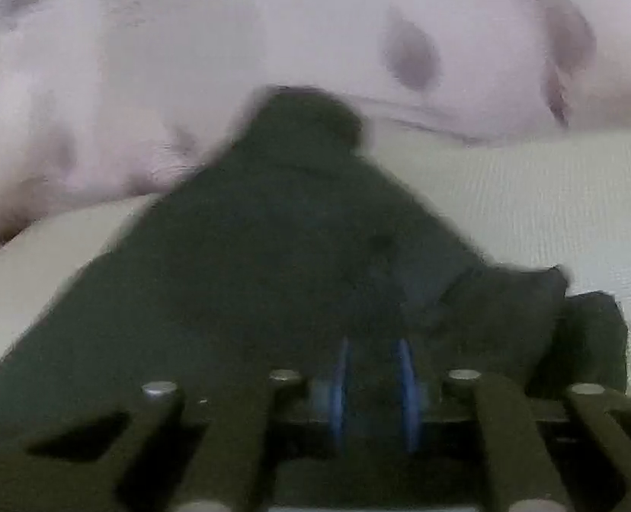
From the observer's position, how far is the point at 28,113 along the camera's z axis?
2.425 ft

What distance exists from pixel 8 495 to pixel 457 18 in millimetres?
521

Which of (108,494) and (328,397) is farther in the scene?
(328,397)

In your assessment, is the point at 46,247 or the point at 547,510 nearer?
the point at 547,510

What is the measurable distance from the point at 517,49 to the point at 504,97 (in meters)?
0.05

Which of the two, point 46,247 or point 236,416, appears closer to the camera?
point 236,416

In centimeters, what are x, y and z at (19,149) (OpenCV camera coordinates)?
(-45.6, -15.3, 77.4)

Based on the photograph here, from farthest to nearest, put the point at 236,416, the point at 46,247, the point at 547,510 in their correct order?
the point at 46,247 → the point at 236,416 → the point at 547,510

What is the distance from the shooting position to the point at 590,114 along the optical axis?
0.47m

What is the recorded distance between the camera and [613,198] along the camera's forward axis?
39.3cm

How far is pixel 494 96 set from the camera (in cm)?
51.7

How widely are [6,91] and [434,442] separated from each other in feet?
2.73

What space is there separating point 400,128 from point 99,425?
538 mm

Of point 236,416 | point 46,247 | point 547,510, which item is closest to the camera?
point 547,510

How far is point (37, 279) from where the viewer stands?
0.65 meters

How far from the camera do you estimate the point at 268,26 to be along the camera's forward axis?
54.5 cm

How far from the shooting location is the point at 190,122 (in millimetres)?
637

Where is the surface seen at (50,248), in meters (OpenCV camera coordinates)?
(-0.362, -0.005, 0.716)

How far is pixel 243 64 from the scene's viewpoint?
1.895ft

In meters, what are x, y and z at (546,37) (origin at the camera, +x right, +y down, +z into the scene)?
(0.208, -0.197, 0.458)

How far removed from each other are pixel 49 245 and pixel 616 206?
2.276ft

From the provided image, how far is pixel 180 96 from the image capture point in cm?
61.5

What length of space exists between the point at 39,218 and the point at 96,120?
0.24 meters
